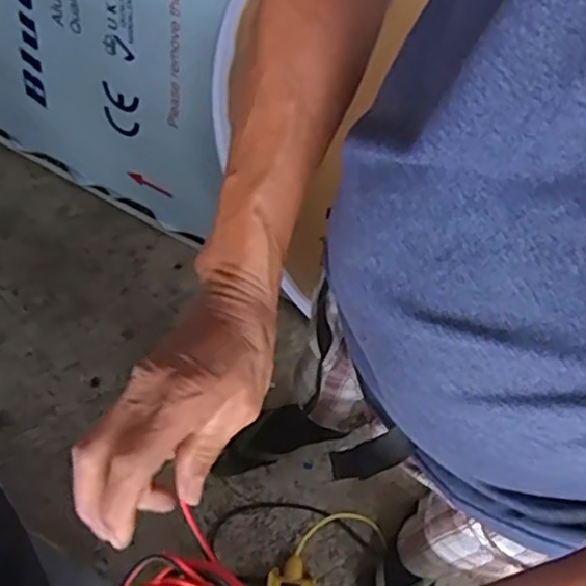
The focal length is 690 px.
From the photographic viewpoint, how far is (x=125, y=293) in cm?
149.6

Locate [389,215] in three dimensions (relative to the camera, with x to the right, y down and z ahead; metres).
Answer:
(0.047, -0.038, 0.340)

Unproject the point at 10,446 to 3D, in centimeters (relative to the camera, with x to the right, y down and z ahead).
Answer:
(-53.9, 29.4, 133.9)

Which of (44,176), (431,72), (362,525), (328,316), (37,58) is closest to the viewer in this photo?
(431,72)

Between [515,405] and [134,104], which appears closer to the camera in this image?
[515,405]

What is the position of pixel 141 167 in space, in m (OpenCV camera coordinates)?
(-0.312, -0.259, 1.455)

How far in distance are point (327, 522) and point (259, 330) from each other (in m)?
0.923

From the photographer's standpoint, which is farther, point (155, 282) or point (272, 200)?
point (155, 282)

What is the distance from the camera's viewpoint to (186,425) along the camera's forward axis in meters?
0.359

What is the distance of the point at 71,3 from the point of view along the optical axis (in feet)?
4.225

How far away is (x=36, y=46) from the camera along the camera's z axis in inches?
55.70

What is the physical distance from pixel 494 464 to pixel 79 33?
1235 mm

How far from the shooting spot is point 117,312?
1.482m

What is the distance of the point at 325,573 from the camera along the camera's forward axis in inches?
47.40

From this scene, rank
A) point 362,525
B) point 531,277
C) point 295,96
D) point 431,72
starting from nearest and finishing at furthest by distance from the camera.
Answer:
1. point 531,277
2. point 431,72
3. point 295,96
4. point 362,525

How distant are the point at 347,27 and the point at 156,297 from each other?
112.7 centimetres

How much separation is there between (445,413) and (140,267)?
1245 millimetres

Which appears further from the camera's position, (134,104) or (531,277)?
(134,104)

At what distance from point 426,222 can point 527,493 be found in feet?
0.527

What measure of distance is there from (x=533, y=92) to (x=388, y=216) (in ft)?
0.403

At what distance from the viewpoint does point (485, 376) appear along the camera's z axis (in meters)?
0.315

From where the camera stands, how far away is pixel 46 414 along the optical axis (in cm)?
136.4

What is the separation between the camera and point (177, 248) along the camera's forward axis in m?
1.519
